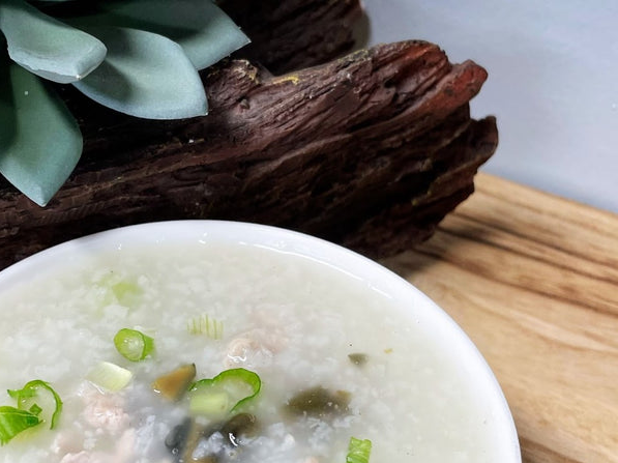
(1) what depth is the sliced green onion @ (224, 392) at
[1] 386 mm
[2] 210 mm
Solution: 1
(2) Need depth of the scallion garnish @ (21, 411) from the camera.
[1] 376 mm
[2] 193 mm
Solution: 1
(3) The surface at (195, 406) closer than 500 mm to the lens?
[1] Yes
[2] No
Solution: 1
(4) Let me know the depth of the surface at (419, 315).
[1] 199 mm
[2] 404 mm
[3] 821 mm
Solution: 2
(5) From the camera, how far is the surface at (355, 270)?
[1] 417 mm
[2] 194 mm
[3] 90 mm
[4] 897 mm
Solution: 1
(6) Tell me how far it is between the surface at (195, 406) and the scallion garnish @ (21, 411).
[1] 21 mm
[2] 96 mm
[3] 45 mm
[4] 10 mm
Solution: 3
